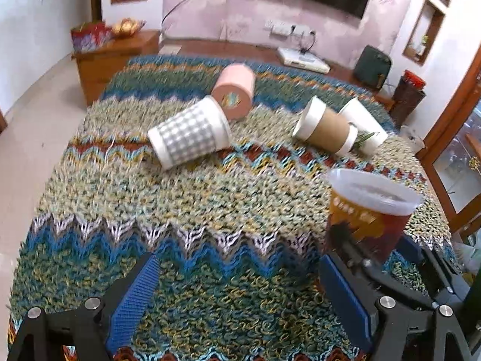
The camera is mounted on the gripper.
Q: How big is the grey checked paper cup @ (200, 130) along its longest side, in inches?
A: Maybe 3.4 in.
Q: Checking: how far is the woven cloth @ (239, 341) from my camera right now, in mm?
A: 176 mm, roughly.
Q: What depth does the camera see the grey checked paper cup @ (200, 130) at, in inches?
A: 9.6 in or so.
